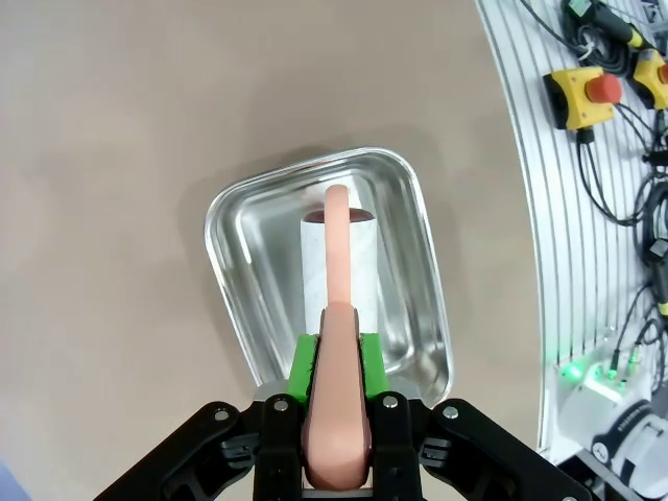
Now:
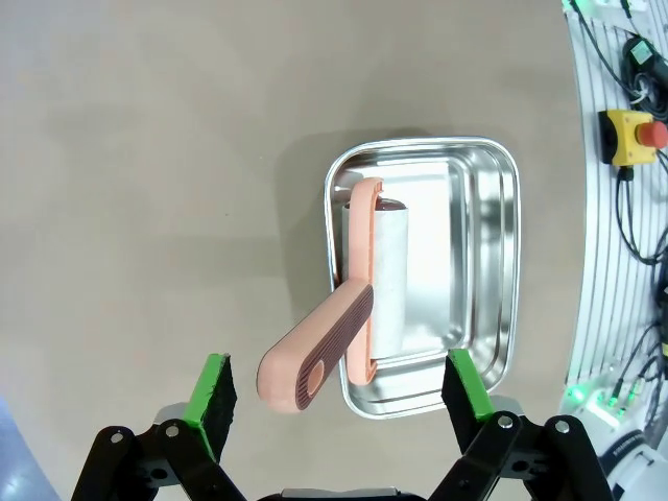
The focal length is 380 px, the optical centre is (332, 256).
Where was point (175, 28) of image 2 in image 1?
[67, 99]
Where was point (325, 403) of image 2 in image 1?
hidden
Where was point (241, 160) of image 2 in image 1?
[145, 214]
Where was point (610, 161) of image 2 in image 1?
[564, 126]
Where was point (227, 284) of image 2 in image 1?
[158, 333]
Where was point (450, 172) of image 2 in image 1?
[357, 184]
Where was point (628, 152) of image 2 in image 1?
[581, 113]
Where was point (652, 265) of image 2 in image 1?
[633, 225]
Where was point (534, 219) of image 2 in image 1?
[467, 213]
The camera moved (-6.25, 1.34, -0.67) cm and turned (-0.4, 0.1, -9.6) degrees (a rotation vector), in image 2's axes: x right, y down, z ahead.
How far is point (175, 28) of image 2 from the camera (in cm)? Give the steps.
Match in image 1: (67, 99)
Lens distortion: too large to triangulate
Depth ≈ 22.1 cm
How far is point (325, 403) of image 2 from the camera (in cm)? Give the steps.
Match in image 1: hidden, so can't triangulate
Depth ≈ 30.2 cm
